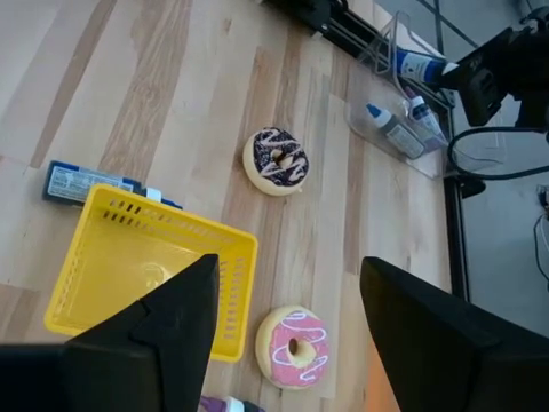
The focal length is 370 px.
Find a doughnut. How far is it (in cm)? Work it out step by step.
Position in the image: (293, 349)
Opposite edges: (291, 306), (291, 388)
Apparent size = 388 - 306 = 82 px
Actual size: about 7.8 cm
Distance from the camera = focal length * actual size / apparent size = 370 * 7.8 / 82 = 35.2 cm
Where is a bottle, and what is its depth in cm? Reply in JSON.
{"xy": [402, 137], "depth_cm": 58.6}
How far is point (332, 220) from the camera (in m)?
0.49
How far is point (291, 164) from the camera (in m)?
0.45
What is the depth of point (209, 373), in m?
0.35
